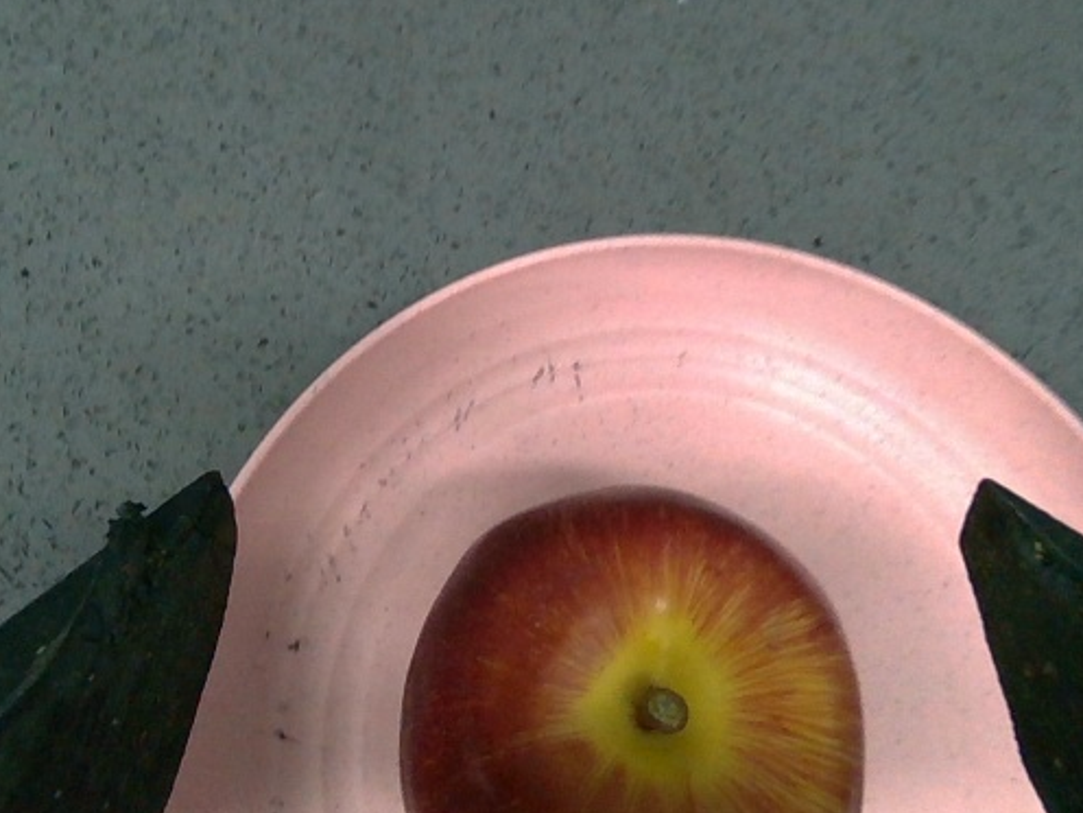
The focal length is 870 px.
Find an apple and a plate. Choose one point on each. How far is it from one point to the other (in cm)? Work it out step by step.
Apple: at (629, 687), depth ≈ 12.6 cm
Plate: at (769, 381), depth ≈ 21.7 cm
Difference across the image ≈ 6.3 cm
Depth difference = 21.7 - 12.6 = 9.1 cm
Total distance = sqrt(difference across the image^2 + depth difference^2) = sqrt(6.3^2 + 9.1^2) = 11.1 cm
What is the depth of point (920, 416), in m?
0.212
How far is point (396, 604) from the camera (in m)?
0.192
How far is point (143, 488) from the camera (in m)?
0.206
